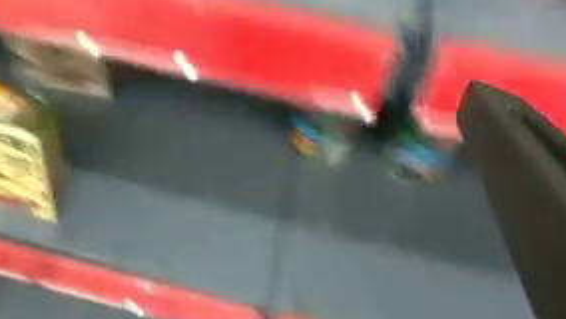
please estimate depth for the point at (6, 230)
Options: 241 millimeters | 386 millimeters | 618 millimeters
618 millimeters
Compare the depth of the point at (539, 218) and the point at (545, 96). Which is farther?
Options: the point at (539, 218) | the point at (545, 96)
the point at (545, 96)
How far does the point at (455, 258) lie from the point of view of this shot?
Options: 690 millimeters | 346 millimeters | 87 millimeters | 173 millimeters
690 millimeters
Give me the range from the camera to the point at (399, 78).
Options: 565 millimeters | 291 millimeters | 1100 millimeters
291 millimeters
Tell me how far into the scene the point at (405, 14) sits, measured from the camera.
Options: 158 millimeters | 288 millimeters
288 millimeters
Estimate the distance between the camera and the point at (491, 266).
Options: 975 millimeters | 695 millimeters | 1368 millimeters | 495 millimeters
695 millimeters
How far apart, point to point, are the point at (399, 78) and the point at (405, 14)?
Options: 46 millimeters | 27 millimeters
27 millimeters
